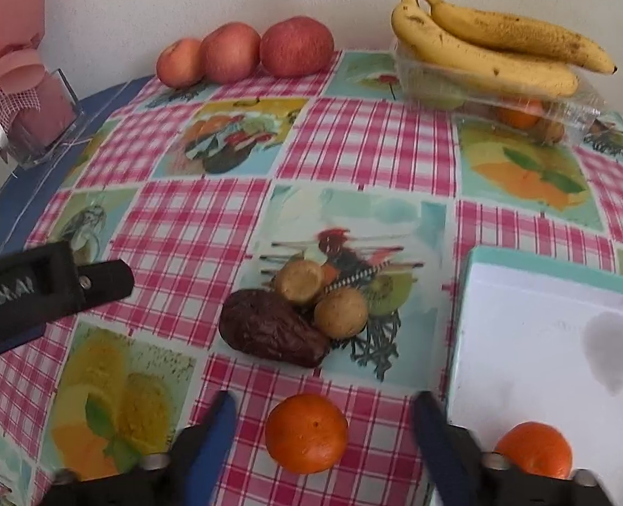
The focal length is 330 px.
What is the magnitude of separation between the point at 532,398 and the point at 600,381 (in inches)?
2.00

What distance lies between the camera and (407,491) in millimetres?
118

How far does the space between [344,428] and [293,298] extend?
2.67 inches

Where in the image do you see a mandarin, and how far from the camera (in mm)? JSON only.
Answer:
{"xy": [307, 433], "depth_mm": 116}

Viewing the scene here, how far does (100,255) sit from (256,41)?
278mm

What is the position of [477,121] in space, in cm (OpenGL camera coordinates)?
(14.0, 12.0, -24.7)

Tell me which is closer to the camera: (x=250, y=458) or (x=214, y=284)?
(x=250, y=458)

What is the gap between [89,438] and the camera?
0.151 meters

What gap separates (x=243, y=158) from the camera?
251mm

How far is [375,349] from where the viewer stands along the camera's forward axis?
0.522 feet

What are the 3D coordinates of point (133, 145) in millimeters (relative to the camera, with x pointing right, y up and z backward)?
(-187, 122, -305)

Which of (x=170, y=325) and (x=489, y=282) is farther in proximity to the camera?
(x=170, y=325)

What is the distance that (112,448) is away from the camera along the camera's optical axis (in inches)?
5.75

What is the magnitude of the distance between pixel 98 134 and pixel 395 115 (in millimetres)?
362

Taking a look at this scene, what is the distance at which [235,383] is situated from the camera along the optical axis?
16.1cm

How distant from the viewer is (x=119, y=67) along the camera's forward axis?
439 millimetres

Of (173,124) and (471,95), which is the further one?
(173,124)

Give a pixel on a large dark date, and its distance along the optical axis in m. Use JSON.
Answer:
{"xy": [269, 335], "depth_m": 0.148}

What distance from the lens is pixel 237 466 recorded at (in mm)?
136
